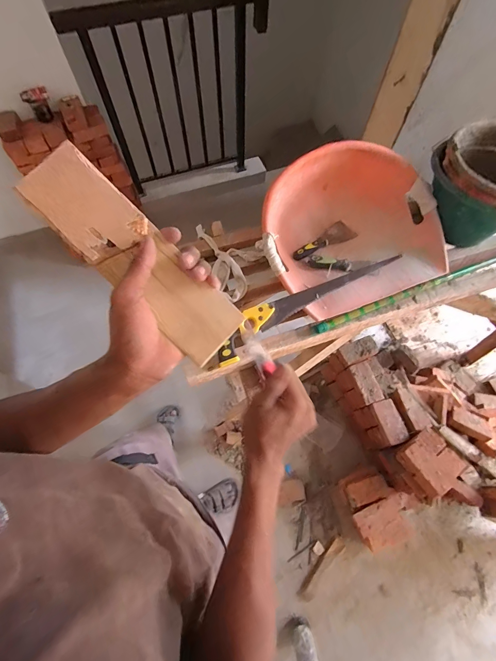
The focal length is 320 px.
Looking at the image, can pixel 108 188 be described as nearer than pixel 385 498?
Yes

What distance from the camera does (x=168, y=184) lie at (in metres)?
1.930

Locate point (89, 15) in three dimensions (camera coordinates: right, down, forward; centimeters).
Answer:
(-57.5, -114.3, 115.9)

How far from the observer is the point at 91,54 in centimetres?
127.7

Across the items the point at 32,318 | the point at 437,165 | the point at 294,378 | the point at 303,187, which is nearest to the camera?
the point at 294,378

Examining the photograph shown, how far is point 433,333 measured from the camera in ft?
5.436

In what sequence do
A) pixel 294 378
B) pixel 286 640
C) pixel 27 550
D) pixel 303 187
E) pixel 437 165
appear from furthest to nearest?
1. pixel 286 640
2. pixel 303 187
3. pixel 437 165
4. pixel 294 378
5. pixel 27 550

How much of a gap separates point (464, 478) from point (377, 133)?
50.13 inches

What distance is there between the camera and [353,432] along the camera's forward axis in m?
1.376

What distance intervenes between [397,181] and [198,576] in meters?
0.936

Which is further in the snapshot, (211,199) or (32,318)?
(211,199)

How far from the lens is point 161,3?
1244 millimetres

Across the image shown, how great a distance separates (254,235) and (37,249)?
152.7 cm

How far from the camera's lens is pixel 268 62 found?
159.4 centimetres

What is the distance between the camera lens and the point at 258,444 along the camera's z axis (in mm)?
378

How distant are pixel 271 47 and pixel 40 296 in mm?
1752

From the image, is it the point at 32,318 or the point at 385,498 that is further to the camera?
the point at 32,318

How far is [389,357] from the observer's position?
5.094ft

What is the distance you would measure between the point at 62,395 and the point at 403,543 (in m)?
1.418

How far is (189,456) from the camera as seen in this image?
1421 millimetres

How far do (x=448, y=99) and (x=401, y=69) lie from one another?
0.536 feet

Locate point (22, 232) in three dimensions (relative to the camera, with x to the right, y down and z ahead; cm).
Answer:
(-124.6, -54.3, 176.6)

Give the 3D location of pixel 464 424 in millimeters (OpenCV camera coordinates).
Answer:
(853, 368, 1258)
